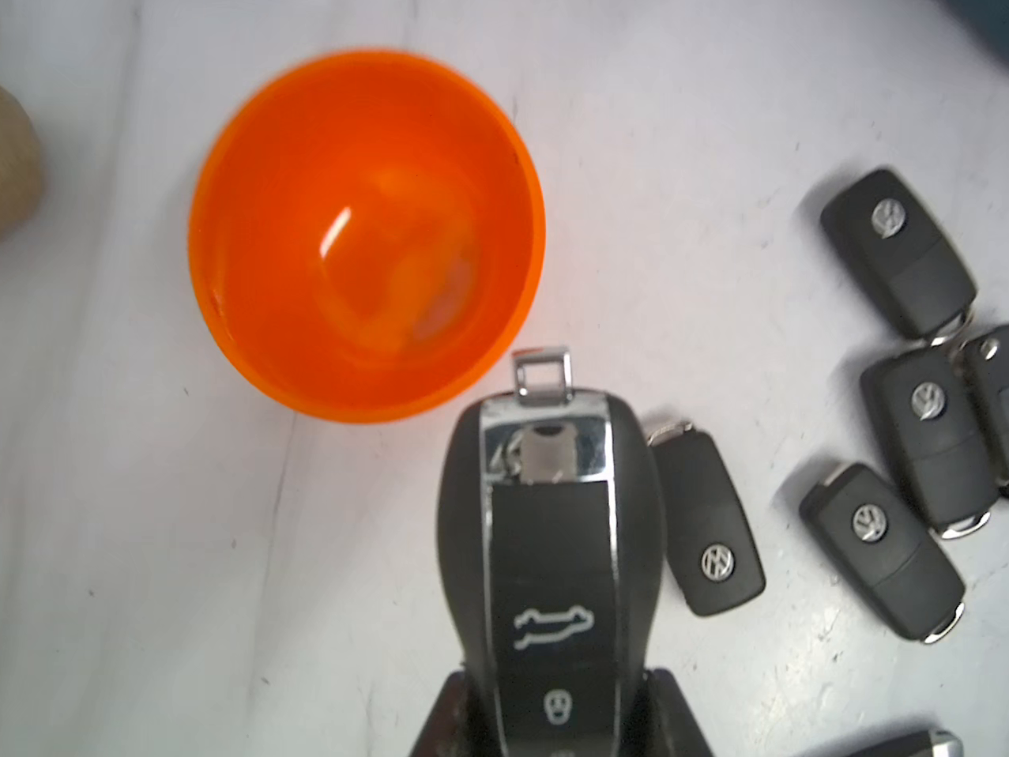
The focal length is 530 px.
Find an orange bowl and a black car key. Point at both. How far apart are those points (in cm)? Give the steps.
Orange bowl: at (367, 210), depth ≈ 20.8 cm
Black car key: at (867, 530), depth ≈ 19.7 cm
Difference across the image ≈ 22.1 cm
Depth difference = 20.8 - 19.7 = 1.1 cm
Total distance = √(difference across the image² + depth difference²) = √(22.1² + 1.1²) = 22.1 cm
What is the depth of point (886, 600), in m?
0.197
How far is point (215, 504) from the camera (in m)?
0.215
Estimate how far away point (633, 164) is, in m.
0.222
